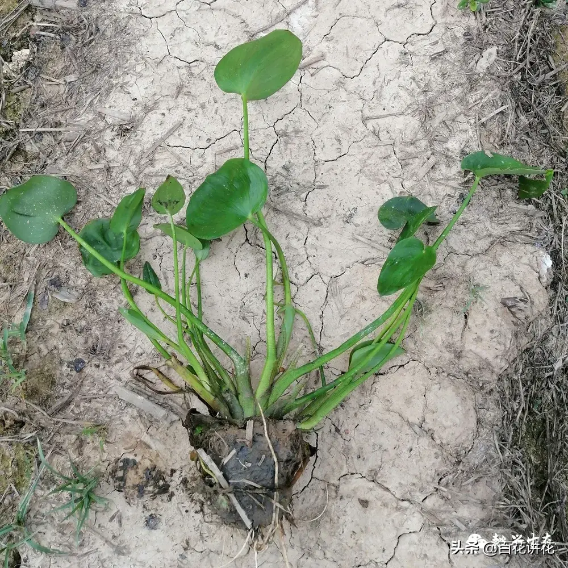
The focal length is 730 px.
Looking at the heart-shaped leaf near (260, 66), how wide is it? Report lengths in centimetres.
4.6 centimetres

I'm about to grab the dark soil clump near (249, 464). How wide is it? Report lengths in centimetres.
10.3 centimetres

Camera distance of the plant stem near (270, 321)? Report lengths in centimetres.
57.4 centimetres

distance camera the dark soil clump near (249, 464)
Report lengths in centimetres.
56.6 centimetres

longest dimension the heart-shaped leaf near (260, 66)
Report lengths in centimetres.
7.6 centimetres

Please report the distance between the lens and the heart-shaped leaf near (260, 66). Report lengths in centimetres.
59.8 centimetres

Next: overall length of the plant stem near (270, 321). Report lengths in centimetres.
15.3 centimetres

